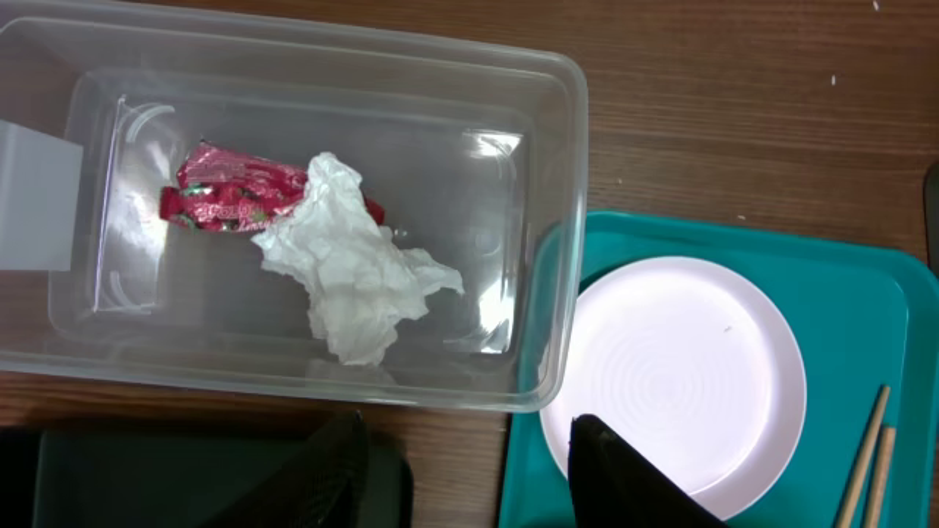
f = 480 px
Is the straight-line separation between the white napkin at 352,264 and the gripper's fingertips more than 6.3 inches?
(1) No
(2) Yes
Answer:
(2)
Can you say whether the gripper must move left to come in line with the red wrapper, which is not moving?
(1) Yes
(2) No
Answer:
(1)
